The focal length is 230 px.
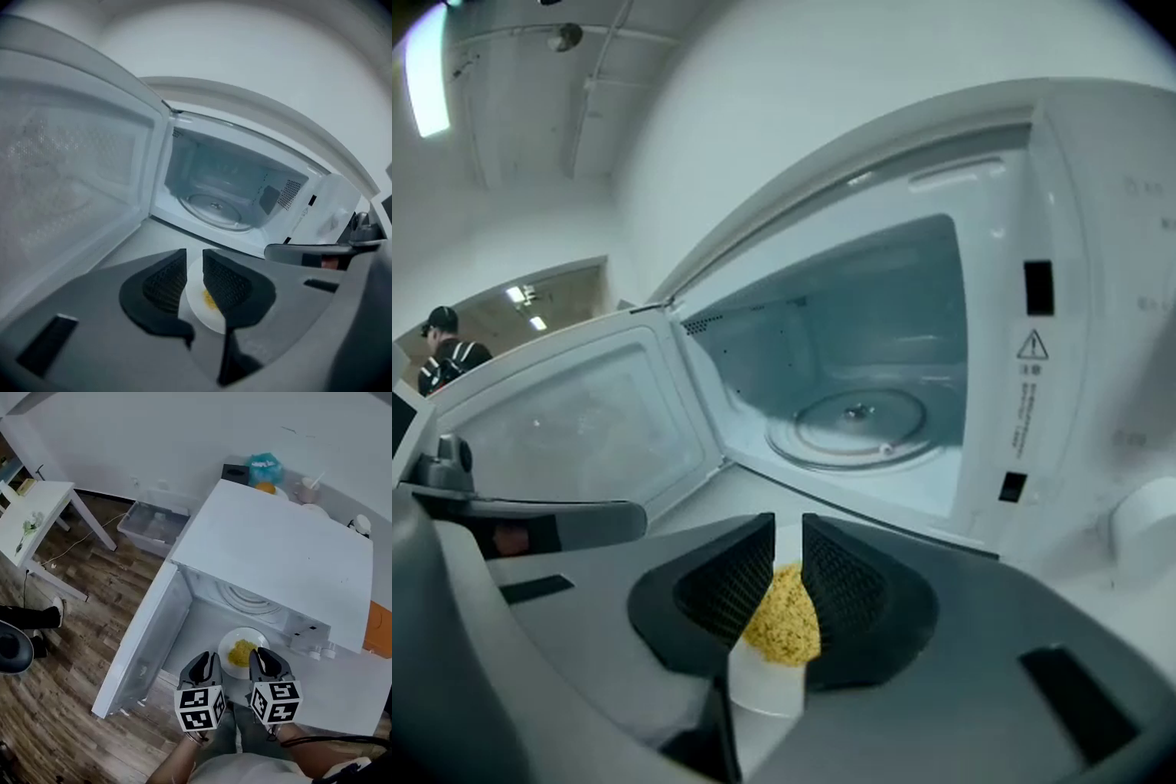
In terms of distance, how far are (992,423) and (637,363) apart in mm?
317

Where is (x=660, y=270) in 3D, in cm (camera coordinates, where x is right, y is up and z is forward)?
(-98.0, 97.4, 161.2)

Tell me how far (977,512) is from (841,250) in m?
0.178

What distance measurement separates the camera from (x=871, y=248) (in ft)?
0.381

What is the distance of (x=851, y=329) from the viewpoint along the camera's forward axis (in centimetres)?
41.2

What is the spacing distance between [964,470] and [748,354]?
1.090 feet

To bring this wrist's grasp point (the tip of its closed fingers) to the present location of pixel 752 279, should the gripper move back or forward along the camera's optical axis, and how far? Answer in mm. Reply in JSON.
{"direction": "forward", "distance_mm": 55}

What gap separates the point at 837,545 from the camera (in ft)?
0.243

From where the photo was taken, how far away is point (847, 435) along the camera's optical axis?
0.261 meters

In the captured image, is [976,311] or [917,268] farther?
[917,268]

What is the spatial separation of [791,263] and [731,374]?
0.241 m

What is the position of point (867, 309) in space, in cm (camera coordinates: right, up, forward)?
(14.3, 14.1, 37.4)

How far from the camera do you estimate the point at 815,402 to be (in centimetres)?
37.8

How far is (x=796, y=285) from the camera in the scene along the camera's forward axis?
1.121ft

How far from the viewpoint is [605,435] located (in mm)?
218

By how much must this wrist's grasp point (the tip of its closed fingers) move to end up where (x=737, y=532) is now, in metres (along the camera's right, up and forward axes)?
(-0.013, 0.000, -0.022)

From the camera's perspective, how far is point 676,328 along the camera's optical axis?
0.882 feet

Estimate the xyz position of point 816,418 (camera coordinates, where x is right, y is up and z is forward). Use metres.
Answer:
(0.046, -0.038, 0.324)

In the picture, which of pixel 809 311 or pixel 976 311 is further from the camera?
pixel 809 311

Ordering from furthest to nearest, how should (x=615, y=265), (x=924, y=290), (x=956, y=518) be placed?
(x=615, y=265) > (x=924, y=290) > (x=956, y=518)

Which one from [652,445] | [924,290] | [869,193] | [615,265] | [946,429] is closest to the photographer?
[869,193]

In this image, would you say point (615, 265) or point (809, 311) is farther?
point (615, 265)

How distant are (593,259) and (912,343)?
2862 mm

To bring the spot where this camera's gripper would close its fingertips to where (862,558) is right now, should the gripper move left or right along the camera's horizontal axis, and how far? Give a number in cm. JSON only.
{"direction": "right", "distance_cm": 3.2}

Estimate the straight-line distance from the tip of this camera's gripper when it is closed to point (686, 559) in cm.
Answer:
5.1

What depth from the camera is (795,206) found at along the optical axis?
11.4 cm

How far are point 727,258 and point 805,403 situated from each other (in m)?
0.261
